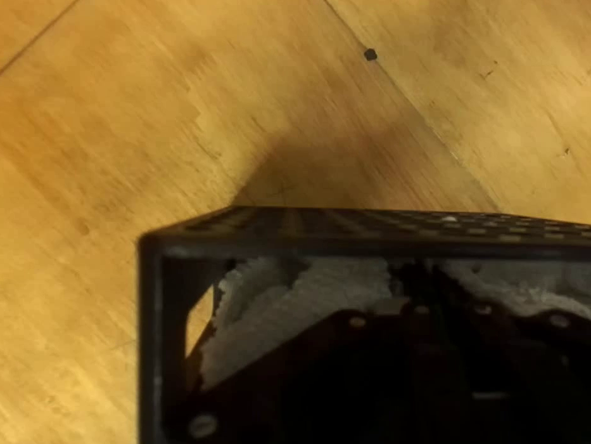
est. distance the surface at <325, 145> to the surface at <465, 160> (millimetres): 69
the surface at <380, 92> range from camera (millimetres): 217
depth to the surface at <507, 191> (millimetres): 221
the surface at <548, 74> camera depth (millimetres): 217
d(the surface at <380, 92>, the surface at <507, 191>) (millimetres): 79
